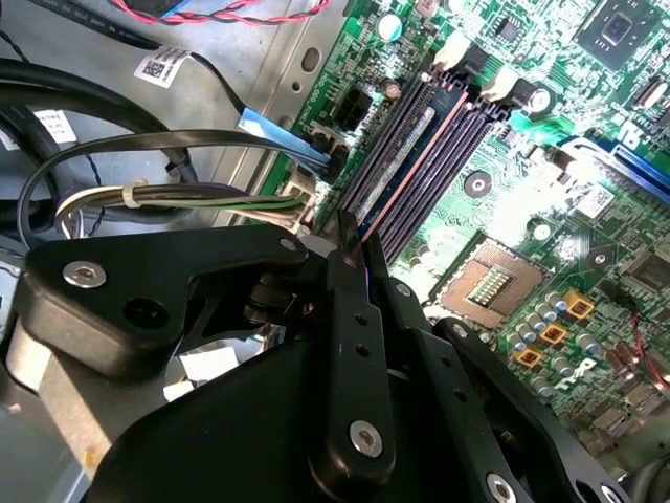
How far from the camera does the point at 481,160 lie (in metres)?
0.174

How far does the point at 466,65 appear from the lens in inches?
5.51

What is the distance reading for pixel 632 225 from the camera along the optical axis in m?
0.190

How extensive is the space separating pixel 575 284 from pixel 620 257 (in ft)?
0.077

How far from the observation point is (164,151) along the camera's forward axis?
15.8 centimetres

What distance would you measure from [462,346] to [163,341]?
2.95 inches

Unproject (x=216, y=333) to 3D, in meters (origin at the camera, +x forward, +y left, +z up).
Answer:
(0.105, 0.030, -0.021)

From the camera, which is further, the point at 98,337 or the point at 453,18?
the point at 453,18

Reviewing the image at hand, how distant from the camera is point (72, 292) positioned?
0.212 feet

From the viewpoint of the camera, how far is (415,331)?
98 mm

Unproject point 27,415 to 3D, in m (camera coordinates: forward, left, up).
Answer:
(0.073, 0.055, -0.029)

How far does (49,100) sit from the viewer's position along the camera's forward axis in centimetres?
12.2

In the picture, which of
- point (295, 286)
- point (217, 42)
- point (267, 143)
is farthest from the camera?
point (217, 42)

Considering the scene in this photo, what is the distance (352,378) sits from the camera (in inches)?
2.86

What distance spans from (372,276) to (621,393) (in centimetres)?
20.3

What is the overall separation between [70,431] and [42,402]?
0.011 meters

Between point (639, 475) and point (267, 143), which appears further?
point (639, 475)

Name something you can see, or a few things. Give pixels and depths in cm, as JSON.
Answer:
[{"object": "thin bluish-green ram stick", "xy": [403, 157], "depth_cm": 16.7}]
